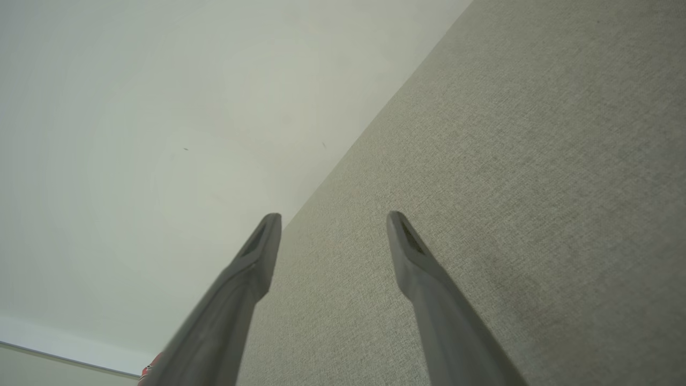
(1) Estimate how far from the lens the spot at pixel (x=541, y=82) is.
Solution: approx. 17.5 centimeters
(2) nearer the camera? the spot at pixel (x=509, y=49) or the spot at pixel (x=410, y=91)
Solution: the spot at pixel (x=509, y=49)
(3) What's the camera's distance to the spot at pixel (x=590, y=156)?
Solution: approx. 13.3 centimeters
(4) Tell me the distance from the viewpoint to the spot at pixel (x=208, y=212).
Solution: approx. 67.6 centimeters
